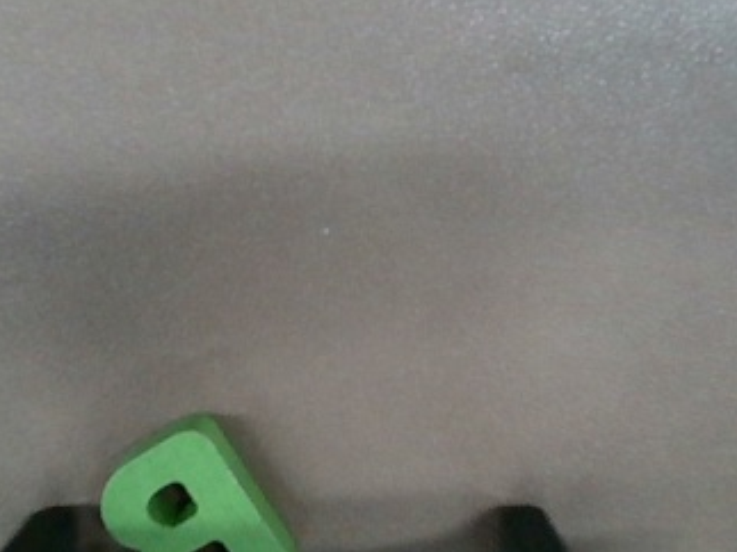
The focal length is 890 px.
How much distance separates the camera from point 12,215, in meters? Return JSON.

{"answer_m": 0.140}

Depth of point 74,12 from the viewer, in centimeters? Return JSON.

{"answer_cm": 13.4}

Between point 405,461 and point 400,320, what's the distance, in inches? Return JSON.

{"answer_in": 0.9}

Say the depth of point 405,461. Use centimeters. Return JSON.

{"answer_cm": 14.8}

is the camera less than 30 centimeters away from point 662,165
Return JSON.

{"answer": true}

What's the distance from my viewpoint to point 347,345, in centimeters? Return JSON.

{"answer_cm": 14.4}

